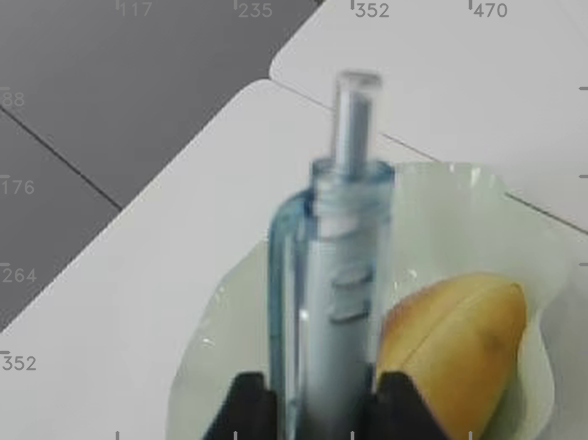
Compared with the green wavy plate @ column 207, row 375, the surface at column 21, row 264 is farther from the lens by 633 mm.
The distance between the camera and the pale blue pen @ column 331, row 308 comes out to 104 mm.
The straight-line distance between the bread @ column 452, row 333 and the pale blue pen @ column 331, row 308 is 256 mm.
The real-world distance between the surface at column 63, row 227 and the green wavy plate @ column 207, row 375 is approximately 697 mm.
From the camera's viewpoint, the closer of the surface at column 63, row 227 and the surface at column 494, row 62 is the surface at column 494, row 62.
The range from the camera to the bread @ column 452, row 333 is 349 mm.
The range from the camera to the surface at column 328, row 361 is 106 mm.
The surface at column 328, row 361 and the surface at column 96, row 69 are 993 mm apart.
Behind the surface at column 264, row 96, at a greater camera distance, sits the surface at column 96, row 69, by 326 mm.
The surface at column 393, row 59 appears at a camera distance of 628 mm.
